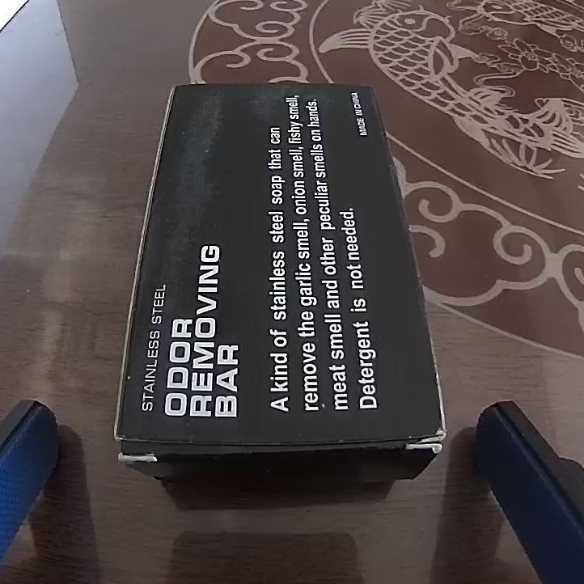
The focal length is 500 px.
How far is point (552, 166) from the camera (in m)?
0.155
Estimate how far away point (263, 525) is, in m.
0.093
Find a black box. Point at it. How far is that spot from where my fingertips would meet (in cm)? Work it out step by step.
Where the fingertips would meet: at (262, 394), depth ≈ 13.1 cm
Black box: at (277, 329), depth ≈ 8.6 cm
Ahead = object depth - fingertip depth = 8.6 - 13.1 = -4.5 cm
Right of the fingertips ≈ 0.3 cm
Down from the fingertips ≈ -2.3 cm
Total distance = √(ahead² + right² + down²) = √((-4.5)² + 0.3² + (-2.3)²) = 5.1 cm
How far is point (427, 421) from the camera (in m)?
0.075
